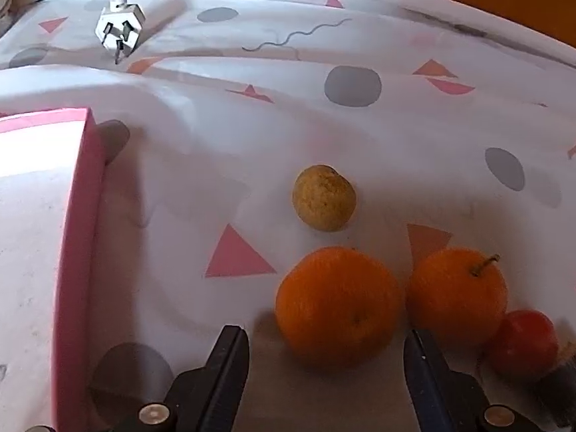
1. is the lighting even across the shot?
No, the left tray surface is bright while the lower part of the scene is in shadow.
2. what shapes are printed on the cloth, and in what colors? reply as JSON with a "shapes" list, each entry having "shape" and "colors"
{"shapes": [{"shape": "triangle", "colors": ["pink", "orange"]}, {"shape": "oval", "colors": ["gray"]}, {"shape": "squiggly line", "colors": ["gray"]}]}
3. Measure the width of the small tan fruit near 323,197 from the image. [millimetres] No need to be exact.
I'd put it at 27 millimeters.
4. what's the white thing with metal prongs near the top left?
a power plug
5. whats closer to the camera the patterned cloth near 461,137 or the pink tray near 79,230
It's the pink tray.
